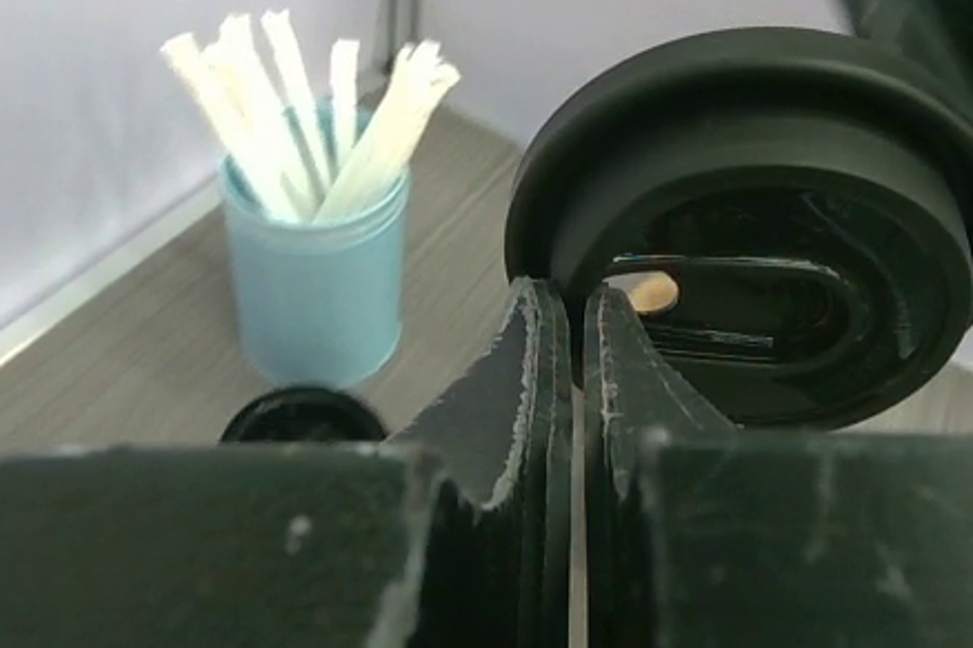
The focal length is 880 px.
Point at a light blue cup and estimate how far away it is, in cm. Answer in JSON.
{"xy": [316, 282], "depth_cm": 50.2}
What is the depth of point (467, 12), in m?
0.79
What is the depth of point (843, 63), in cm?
12.8
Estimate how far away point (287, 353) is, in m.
0.54
